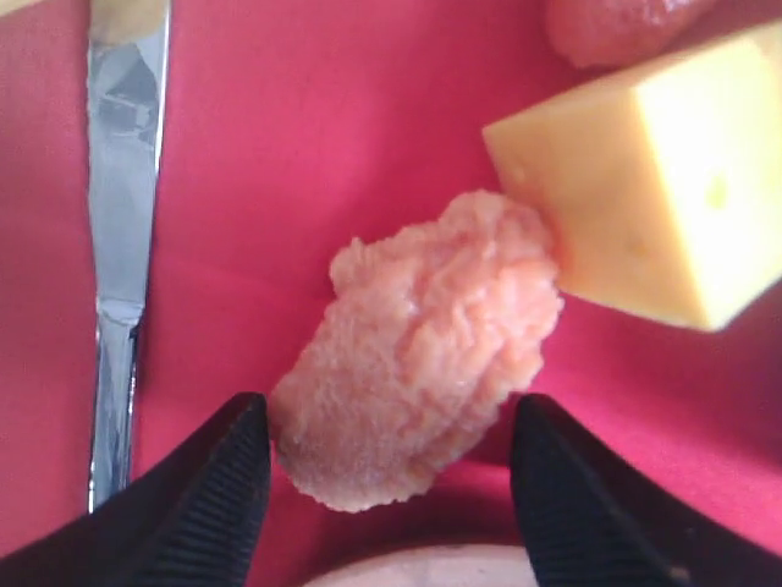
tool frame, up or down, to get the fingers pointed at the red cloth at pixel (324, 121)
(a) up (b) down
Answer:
a
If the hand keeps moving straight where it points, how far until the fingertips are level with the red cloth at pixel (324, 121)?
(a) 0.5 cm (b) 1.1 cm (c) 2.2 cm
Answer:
c
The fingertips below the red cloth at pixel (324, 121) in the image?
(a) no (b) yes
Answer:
b
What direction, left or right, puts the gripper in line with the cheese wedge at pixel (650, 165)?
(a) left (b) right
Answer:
b
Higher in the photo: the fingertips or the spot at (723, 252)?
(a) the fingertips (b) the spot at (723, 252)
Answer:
b
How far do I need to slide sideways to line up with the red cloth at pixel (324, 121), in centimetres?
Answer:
Left by 1.4 cm.
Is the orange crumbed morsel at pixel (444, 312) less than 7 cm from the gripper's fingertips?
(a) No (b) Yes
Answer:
b
